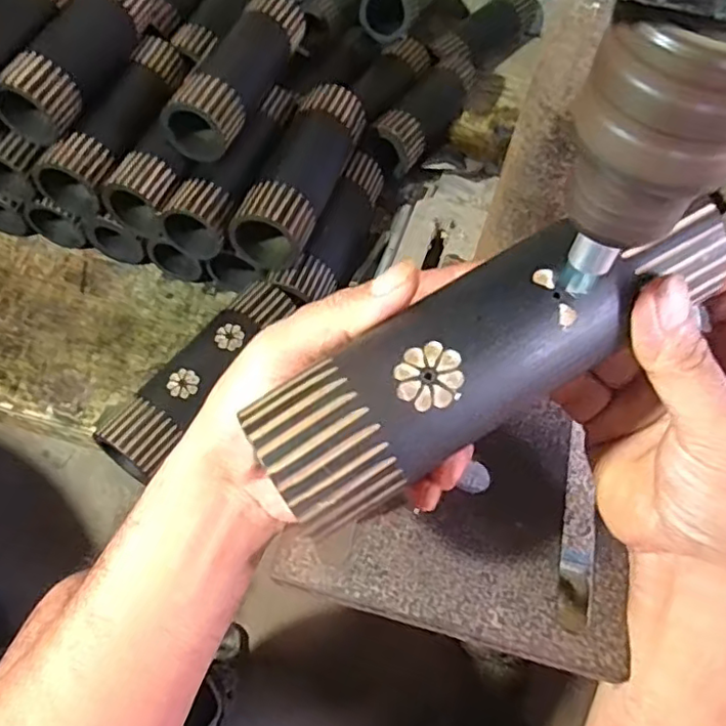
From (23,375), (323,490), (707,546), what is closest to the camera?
(323,490)

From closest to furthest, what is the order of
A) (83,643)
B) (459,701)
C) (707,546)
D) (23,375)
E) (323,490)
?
(323,490), (707,546), (83,643), (23,375), (459,701)

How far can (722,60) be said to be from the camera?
13.3 cm

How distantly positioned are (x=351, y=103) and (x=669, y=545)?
1.524 ft

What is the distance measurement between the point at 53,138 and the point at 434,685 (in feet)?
2.700

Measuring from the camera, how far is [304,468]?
201mm

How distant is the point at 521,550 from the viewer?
11.51 inches

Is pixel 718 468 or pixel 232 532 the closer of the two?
pixel 718 468

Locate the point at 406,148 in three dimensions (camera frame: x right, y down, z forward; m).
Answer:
(0.040, -0.200, 0.607)

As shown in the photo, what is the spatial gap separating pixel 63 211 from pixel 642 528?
512 mm

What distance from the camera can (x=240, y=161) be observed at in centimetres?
53.4

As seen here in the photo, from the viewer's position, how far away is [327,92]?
0.576 metres

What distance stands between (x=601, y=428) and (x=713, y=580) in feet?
0.240

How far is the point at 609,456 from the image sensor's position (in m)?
0.275

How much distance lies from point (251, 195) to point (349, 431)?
342 millimetres

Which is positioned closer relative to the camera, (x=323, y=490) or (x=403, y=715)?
(x=323, y=490)

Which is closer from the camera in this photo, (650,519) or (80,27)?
(650,519)

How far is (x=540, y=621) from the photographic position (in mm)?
274

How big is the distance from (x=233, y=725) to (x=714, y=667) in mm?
783

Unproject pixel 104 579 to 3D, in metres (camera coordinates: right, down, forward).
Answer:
(-0.116, 0.097, 0.274)

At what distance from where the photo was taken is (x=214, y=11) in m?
0.640

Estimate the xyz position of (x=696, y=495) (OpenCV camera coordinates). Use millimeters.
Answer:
(120, 48, 227)

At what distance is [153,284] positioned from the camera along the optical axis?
56.6 cm
